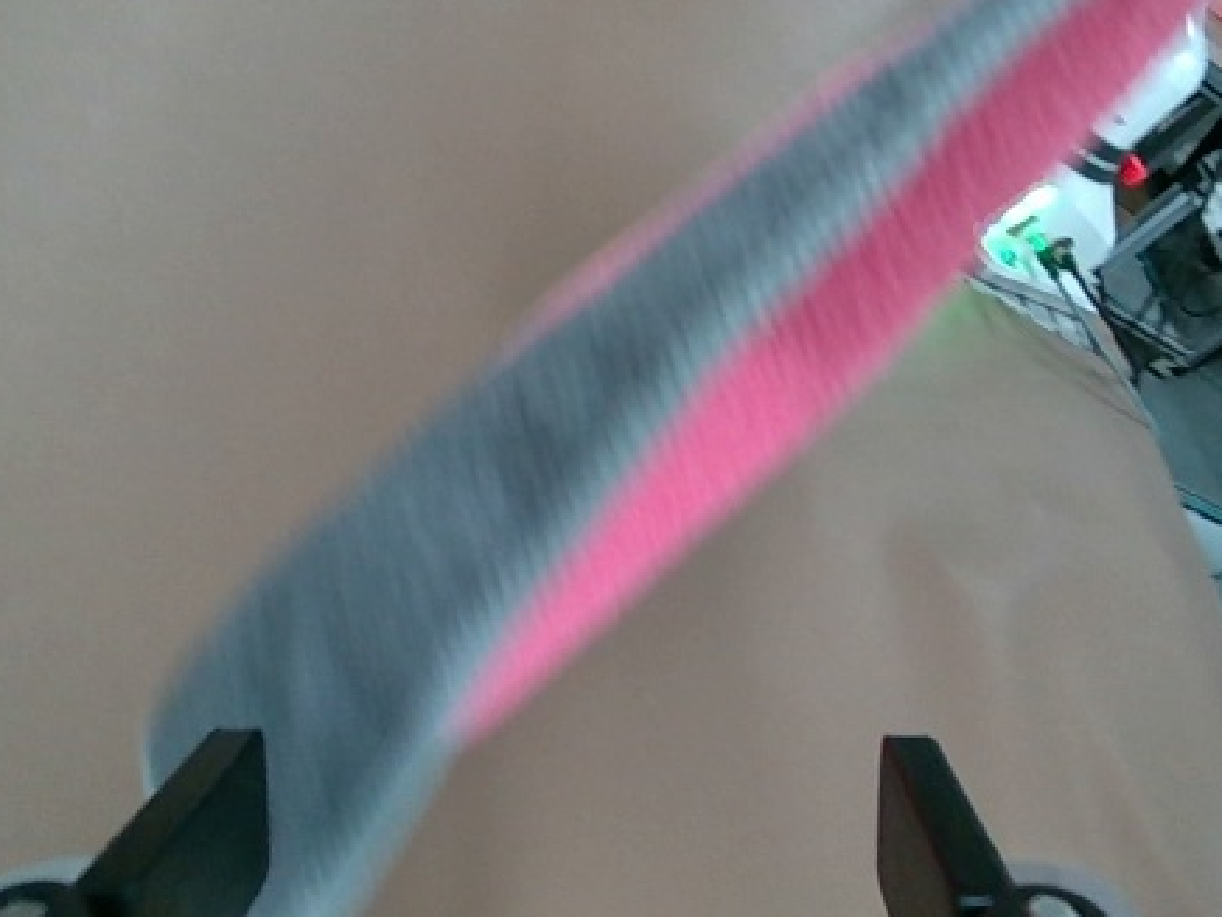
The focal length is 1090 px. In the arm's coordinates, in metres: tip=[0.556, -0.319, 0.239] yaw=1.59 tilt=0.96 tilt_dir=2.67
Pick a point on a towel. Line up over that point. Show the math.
Towel: at (805, 340)
Spot straight below the gripper: below the picture
Error right in the picture ~ 0.025 m
Error up in the picture ~ 0.072 m
Picture right, in the arm's axes = (cos(yaw), sin(yaw)) = (cos(1.59), sin(1.59)) = (-0.019, 1.000)
Picture up, in the arm's axes = (-sin(yaw), cos(yaw)) = (-1.000, -0.019)
Move = error right * picture right + error up * picture up = 0.025 * (-0.019, 1.000) + 0.072 * (-1.000, -0.019) = (-0.072, 0.024) m
New position = tip + move = (0.556, -0.319) + (-0.072, 0.024) = (0.484, -0.295) m
Length of the move = sqrt((-0.072)**2 + 0.024**2) = 0.076 m
Lined up before moving (within 0.02 m)? 0.076 >= 0.02, so no
